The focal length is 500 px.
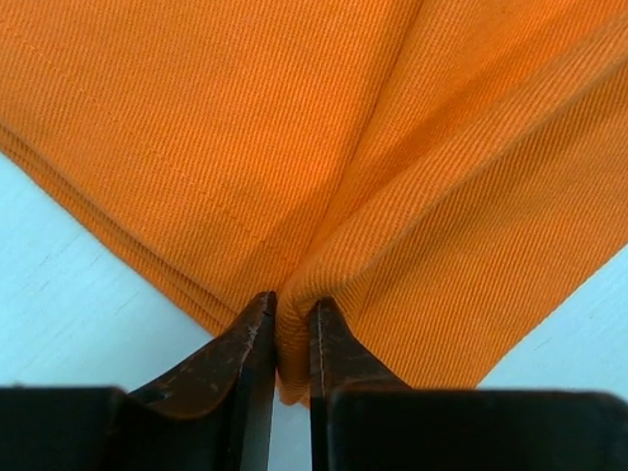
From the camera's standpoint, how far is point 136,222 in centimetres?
14.3

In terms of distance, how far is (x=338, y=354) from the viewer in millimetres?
95

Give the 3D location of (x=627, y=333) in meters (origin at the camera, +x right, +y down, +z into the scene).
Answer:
(0.104, 0.032, 0.163)

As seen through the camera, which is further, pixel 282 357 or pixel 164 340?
pixel 164 340

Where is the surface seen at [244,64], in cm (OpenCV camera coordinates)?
(-1.9, -4.8, 14.1)

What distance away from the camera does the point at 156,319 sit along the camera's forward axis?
15.8cm

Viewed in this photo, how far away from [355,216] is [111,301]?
0.272 feet

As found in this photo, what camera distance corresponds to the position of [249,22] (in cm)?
13.9

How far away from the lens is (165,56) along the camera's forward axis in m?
0.14

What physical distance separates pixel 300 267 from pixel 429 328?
44mm

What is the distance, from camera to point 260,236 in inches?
5.74

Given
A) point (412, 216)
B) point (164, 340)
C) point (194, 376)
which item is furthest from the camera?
point (164, 340)

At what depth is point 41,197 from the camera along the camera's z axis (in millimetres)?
149

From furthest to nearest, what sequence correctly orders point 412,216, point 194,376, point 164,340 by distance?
point 164,340 > point 412,216 > point 194,376

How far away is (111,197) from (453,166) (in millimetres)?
95

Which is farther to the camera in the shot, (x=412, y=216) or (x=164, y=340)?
(x=164, y=340)

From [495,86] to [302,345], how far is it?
89mm

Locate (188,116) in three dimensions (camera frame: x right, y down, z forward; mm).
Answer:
(-35, -34, 142)

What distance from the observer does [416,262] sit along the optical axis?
0.15m

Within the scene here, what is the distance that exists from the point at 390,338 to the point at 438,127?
6.3 cm

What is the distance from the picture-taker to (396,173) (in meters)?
0.14

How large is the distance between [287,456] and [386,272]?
2.93 inches
